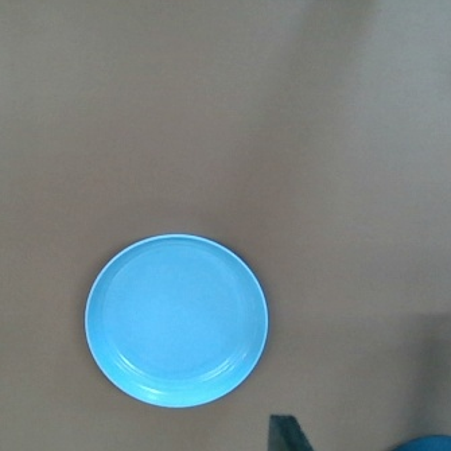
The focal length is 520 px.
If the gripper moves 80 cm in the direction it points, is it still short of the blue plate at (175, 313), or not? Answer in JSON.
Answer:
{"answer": false}
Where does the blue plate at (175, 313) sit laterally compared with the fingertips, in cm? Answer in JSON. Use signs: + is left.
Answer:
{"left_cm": -3.9}
